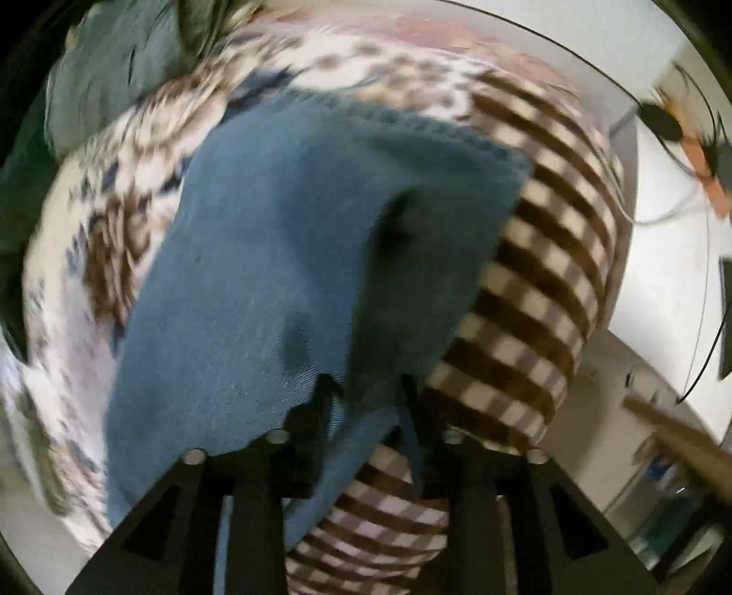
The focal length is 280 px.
**Question:** I need the actual distance from the spot located at (283, 256) to pixel (341, 550), not the on-screen one.
**Answer:** Straight line: 7.6 in.

**Question:** Distance of the spot located at (283, 256) from camera < 10 in? Answer yes or no.
**Answer:** Yes.

**Question:** does pixel (341, 550) exceed 3 in in distance from the camera
Answer yes or no.
**Answer:** Yes.

**Question:** Say which is nearer to the lens: pixel (444, 455) or pixel (488, 316).
**Answer:** Pixel (444, 455), I think.

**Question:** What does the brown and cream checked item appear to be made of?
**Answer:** It appears to be made of fabric.

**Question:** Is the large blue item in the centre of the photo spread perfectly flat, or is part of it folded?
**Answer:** Part of it is folded over.

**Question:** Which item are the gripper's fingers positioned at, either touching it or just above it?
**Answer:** The gripper's fingers are at the blue cloth item, either touching it or just above it.

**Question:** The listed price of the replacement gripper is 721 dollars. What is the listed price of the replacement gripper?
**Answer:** 721 dollars

